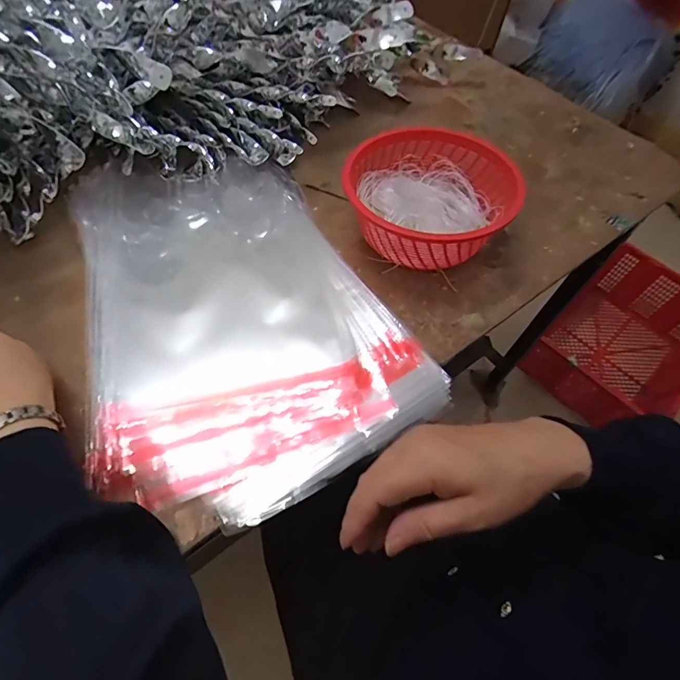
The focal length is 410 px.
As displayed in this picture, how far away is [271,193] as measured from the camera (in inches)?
20.10

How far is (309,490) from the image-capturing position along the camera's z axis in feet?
1.08

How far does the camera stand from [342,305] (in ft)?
1.38

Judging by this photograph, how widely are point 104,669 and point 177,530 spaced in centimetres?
11.4

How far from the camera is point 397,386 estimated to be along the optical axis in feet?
1.21

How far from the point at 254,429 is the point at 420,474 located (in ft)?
0.53

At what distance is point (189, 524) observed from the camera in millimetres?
311

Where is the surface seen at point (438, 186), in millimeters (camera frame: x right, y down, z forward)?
(121, -188, 501)

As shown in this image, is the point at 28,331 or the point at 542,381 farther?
the point at 542,381

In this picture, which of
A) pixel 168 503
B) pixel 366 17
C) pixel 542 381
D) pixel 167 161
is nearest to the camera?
pixel 168 503

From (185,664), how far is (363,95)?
27.16 inches

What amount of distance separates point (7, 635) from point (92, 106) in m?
0.49

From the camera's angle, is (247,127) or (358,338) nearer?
(358,338)

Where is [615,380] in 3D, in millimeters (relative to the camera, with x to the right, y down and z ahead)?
(821, 122, 1224)

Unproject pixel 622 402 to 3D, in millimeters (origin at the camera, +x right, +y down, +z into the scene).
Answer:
(697, 154, 1016)

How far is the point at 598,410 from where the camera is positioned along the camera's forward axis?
1.10 m

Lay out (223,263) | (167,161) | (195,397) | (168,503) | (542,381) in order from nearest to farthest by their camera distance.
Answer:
(168,503)
(195,397)
(223,263)
(167,161)
(542,381)

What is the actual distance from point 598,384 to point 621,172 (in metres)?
0.64

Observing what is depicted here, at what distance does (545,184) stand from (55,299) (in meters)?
0.62

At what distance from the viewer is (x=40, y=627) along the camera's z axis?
0.19 metres

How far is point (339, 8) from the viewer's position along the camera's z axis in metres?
0.57

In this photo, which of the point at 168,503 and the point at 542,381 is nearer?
the point at 168,503

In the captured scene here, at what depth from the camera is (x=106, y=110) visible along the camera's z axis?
1.491 ft
